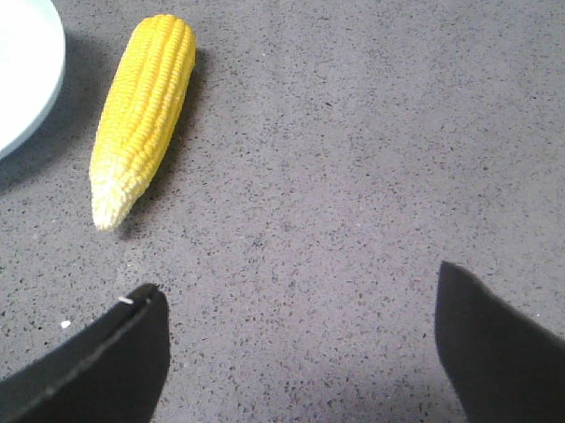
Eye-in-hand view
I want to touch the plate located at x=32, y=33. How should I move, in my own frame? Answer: 230 mm left, 56 mm up, 316 mm forward.
